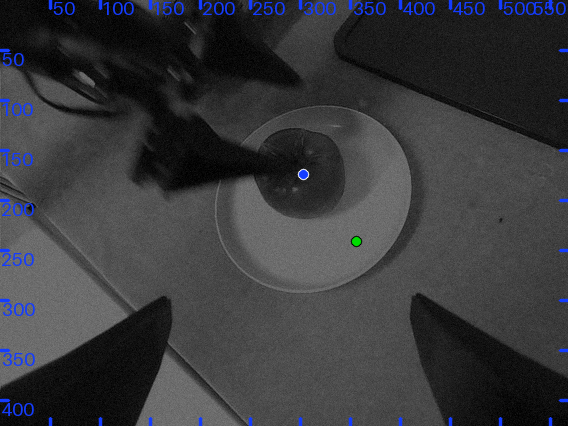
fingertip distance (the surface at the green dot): 23.5 cm
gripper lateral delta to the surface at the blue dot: Right: 0.9 cm
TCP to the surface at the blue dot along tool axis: 20.2 cm
